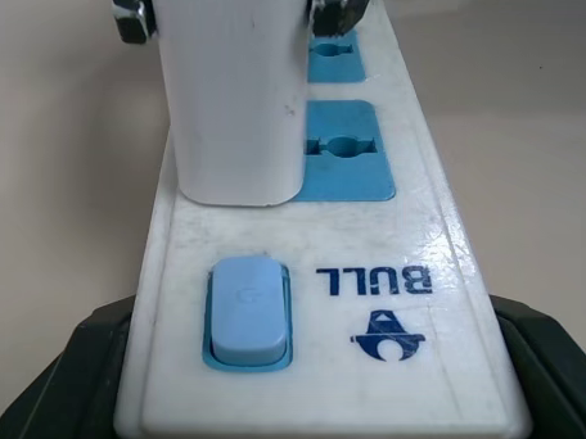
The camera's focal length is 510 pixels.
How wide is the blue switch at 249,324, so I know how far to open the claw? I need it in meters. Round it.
0.01 meters

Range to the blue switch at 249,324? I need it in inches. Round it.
3 inches

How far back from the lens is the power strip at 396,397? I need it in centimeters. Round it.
7 centimeters

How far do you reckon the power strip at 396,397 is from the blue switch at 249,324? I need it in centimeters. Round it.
2 centimeters

